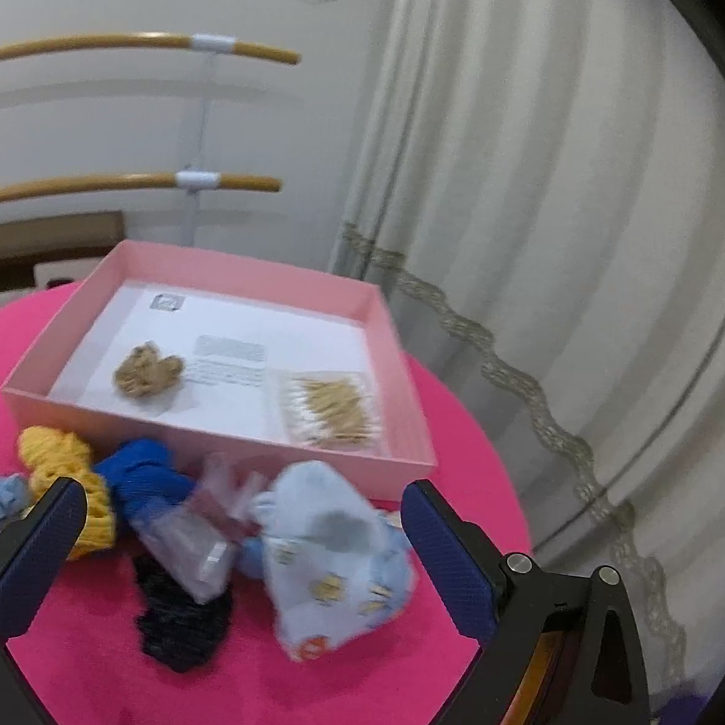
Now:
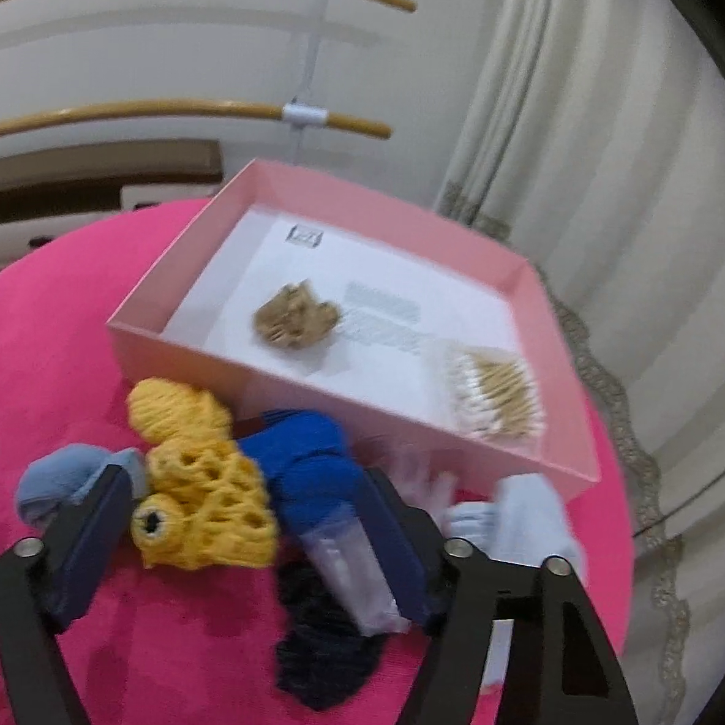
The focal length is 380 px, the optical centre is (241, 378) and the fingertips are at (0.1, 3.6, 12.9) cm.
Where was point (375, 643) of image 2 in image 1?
[217, 612]
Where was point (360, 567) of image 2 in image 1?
[178, 543]
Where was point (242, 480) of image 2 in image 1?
[90, 487]
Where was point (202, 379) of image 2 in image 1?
[75, 425]
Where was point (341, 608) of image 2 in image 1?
[176, 582]
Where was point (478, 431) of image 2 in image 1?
[308, 440]
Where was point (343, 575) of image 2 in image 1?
[166, 553]
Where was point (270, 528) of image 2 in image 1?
[109, 519]
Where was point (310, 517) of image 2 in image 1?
[139, 511]
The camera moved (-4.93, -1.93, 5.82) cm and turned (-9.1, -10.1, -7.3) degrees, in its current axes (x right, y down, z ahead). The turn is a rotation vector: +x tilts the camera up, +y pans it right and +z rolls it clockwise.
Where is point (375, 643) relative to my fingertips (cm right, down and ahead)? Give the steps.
In image 1: (217, 612)
Lens distortion: too large to triangulate
Estimated depth ≈ 11.4 cm
Right of the camera ≈ 5.2 cm
Down from the camera ≈ 10.3 cm
Offset = (right, down, depth) - fingertips = (5.2, 10.3, 11.4) - (0.1, 3.6, 12.9) = (5.1, 6.7, -1.5) cm
Between the fingers? no
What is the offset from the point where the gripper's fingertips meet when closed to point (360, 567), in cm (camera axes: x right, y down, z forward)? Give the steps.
In image 1: (178, 543)
Lens distortion: too large to triangulate
Estimated depth ≈ 12.0 cm
Right of the camera ≈ 4.3 cm
Down from the camera ≈ 6.8 cm
Offset = (right, down, depth) - fingertips = (4.3, 6.8, 12.0) - (0.1, 3.6, 12.9) = (4.2, 3.2, -0.9) cm
Between the fingers? no
